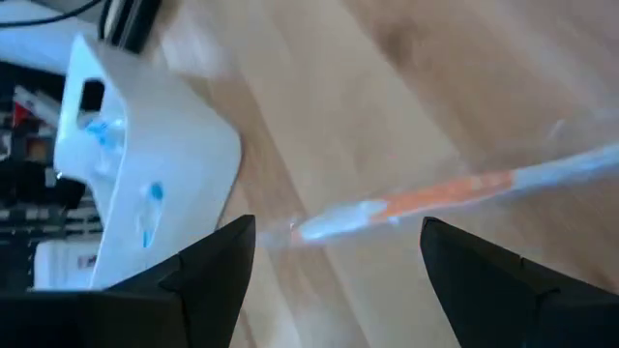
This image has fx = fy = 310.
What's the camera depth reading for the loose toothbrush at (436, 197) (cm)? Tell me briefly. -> The loose toothbrush at (436, 197) sits about 13.6 centimetres away.
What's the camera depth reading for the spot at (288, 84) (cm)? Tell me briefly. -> The spot at (288, 84) sits about 20.8 centimetres away.
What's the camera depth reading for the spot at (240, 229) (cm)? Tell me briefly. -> The spot at (240, 229) sits about 9.2 centimetres away.
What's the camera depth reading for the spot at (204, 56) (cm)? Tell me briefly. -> The spot at (204, 56) sits about 29.4 centimetres away.
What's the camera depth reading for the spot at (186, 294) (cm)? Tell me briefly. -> The spot at (186, 294) sits about 6.0 centimetres away.
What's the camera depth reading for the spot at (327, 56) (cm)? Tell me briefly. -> The spot at (327, 56) sits about 18.5 centimetres away.
